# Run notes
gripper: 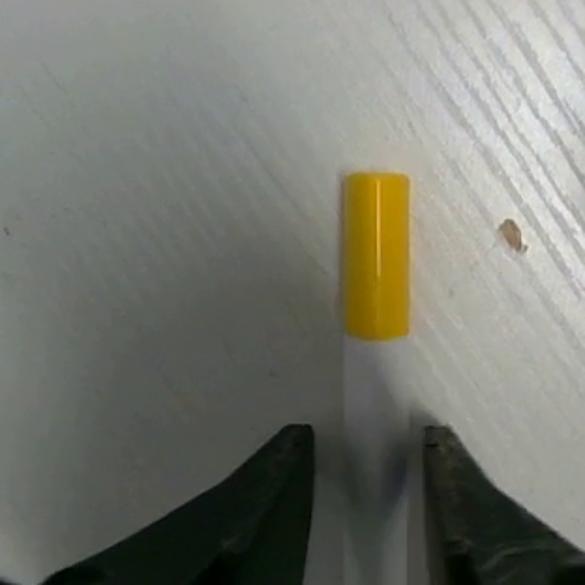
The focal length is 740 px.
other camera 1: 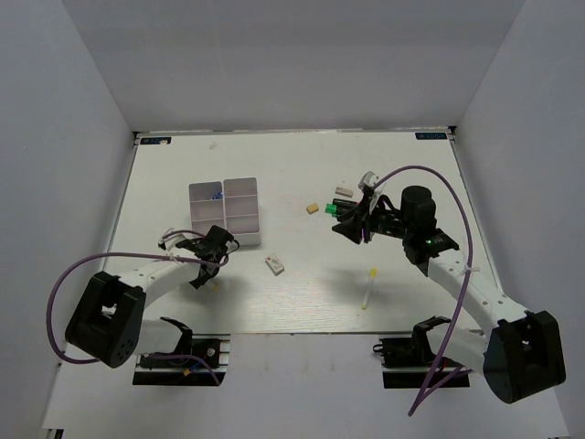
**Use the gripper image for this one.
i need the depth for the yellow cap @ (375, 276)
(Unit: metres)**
0.136

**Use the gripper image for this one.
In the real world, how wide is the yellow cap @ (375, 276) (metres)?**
0.012

